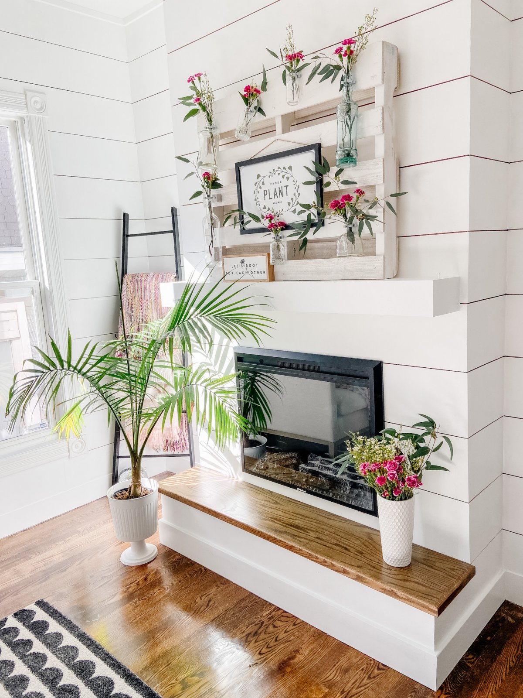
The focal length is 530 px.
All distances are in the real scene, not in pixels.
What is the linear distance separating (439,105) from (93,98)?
6.66 feet

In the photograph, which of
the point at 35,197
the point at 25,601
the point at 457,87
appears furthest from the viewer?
the point at 35,197

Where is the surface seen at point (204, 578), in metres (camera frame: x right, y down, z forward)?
(-0.25, 0.99, 2.28)

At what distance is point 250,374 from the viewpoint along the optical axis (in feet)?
7.71

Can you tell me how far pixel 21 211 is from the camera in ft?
8.86

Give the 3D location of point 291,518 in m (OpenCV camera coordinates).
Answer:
(0.12, 0.67, 2.09)

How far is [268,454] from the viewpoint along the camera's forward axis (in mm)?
2373

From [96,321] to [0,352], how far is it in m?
0.54

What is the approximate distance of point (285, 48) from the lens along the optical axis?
1908 millimetres

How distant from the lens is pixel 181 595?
2.17 meters

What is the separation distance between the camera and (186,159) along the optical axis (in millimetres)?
2307

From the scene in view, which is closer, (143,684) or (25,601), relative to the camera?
(143,684)

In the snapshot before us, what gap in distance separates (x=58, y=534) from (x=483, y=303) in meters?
2.30

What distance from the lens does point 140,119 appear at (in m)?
3.03

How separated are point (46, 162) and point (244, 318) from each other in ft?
4.68

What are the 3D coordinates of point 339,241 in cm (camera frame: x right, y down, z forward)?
(26, -36, 175)

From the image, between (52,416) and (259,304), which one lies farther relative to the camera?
(52,416)

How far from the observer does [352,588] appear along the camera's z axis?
5.87ft

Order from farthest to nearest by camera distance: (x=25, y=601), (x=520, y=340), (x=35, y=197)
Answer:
(x=35, y=197) → (x=25, y=601) → (x=520, y=340)

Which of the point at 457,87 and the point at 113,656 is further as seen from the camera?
the point at 113,656

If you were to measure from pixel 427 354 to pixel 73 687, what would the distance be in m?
1.59

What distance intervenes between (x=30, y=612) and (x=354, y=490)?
1381 millimetres

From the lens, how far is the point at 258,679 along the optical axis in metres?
1.72
